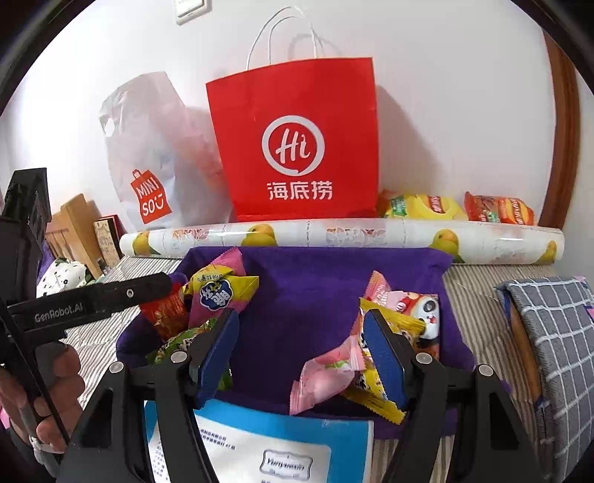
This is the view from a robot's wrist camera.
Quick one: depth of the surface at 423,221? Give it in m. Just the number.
0.268
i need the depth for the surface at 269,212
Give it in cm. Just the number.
34.7
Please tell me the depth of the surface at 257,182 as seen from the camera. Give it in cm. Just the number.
32.2
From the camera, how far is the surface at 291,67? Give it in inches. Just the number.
8.3
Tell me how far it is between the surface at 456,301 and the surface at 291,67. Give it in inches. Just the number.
13.9
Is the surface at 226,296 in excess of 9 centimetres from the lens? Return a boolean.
True
